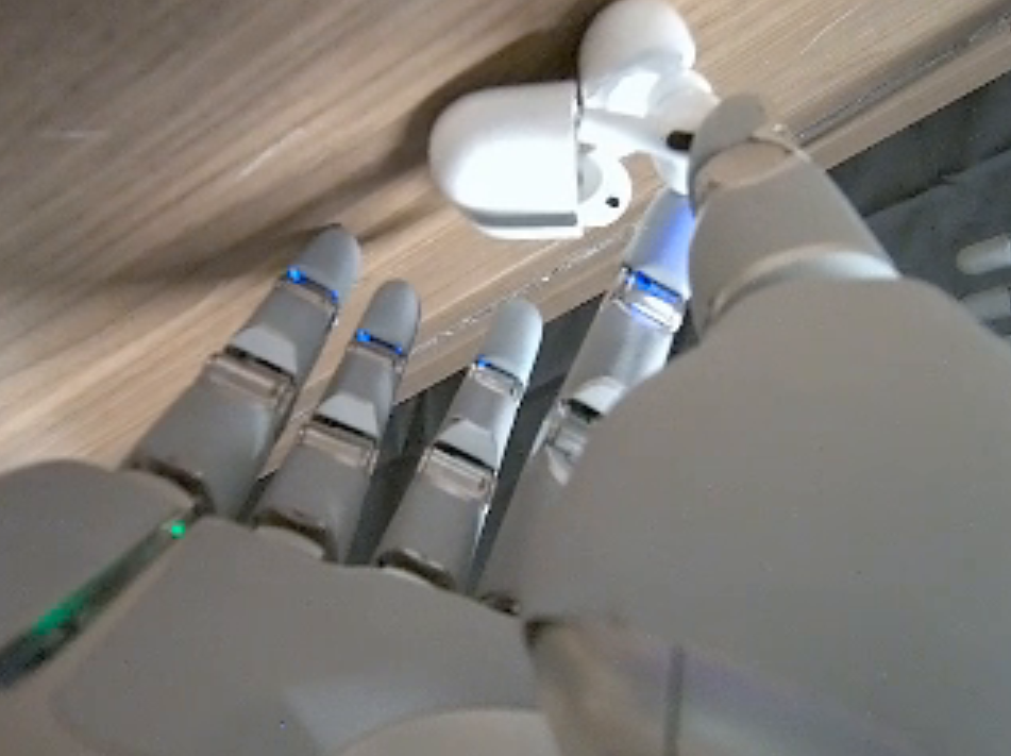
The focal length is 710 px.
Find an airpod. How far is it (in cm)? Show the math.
Location: (527, 148)
Endpoints: (462, 212), (690, 71)
Span in the image = √((690 − 462)² + (212 − 71)²) = 268 px
Actual span ≈ 4.9 cm
Depth = focal length × actual span / span in the image = 710 × 4.9 / 268 = 13.0 cm
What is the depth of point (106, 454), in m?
0.291
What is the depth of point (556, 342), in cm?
71.2
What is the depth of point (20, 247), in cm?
11.9
